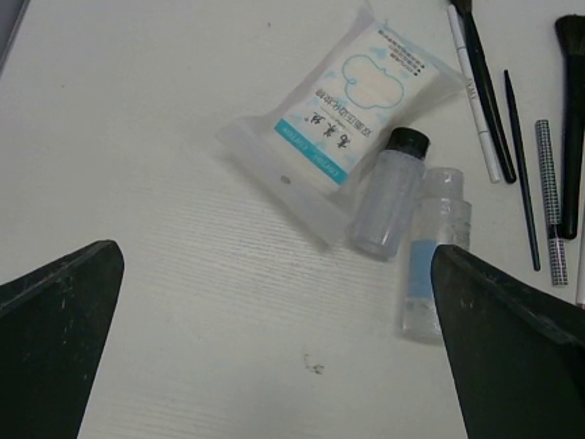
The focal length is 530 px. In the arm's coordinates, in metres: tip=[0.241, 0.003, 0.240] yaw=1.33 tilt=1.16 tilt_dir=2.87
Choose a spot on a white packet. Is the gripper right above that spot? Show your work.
White packet: at (308, 150)
Where the gripper would land: (270, 307)
Error right in the picture ≈ 0.025 m
Error up in the picture ≈ 0.105 m
Picture right, in the arm's axes = (cos(yaw), sin(yaw)) = (cos(1.33), sin(1.33)) = (0.238, 0.971)
Picture up, in the arm's axes = (-sin(yaw), cos(yaw)) = (-0.971, 0.238)
Move = error right × picture right + error up × picture up = 0.025 × (0.238, 0.971) + 0.105 × (-0.971, 0.238) = (-0.096, 0.049) m
Target = tip + move = (0.241, 0.003) + (-0.096, 0.049) = (0.145, 0.052) m
Length of the move = √((-0.096)² + 0.049²) = 0.108 m
Lined up (within 0.02 m)? 0.108 ≥ 0.02, so no
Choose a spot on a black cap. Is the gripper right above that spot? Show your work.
Black cap: at (404, 141)
Where the gripper would land: (270, 307)
Error right in the picture ≈ 0.094 m
Error up in the picture ≈ 0.114 m
Picture right, in the arm's axes = (cos(yaw), sin(yaw)) = (cos(1.33), sin(1.33)) = (0.238, 0.971)
Picture up, in the arm's axes = (-sin(yaw), cos(yaw)) = (-0.971, 0.238)
Move = error right × picture right + error up × picture up = 0.094 × (0.238, 0.971) + 0.114 × (-0.971, 0.238) = (-0.088, 0.118) m
Target = tip + move = (0.241, 0.003) + (-0.088, 0.118) = (0.153, 0.121) m
Length of the move = √((-0.088)² + 0.118²) = 0.147 m
Lined up (within 0.02 m)? 0.147 ≥ 0.02, so no
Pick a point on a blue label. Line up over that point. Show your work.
Blue label: at (284, 130)
Where the gripper would land: (270, 307)
Error right in the picture ≈ 0.008 m
Error up in the picture ≈ 0.119 m
Picture right, in the arm's axes = (cos(yaw), sin(yaw)) = (cos(1.33), sin(1.33)) = (0.238, 0.971)
Picture up, in the arm's axes = (-sin(yaw), cos(yaw)) = (-0.971, 0.238)
Move = error right × picture right + error up × picture up = 0.008 × (0.238, 0.971) + 0.119 × (-0.971, 0.238) = (-0.114, 0.036) m
Target = tip + move = (0.241, 0.003) + (-0.114, 0.036) = (0.127, 0.039) m
Length of the move = √((-0.114)² + 0.036²) = 0.120 m
Lined up before the move (within 0.02 m)? 0.120 ≥ 0.02, so no
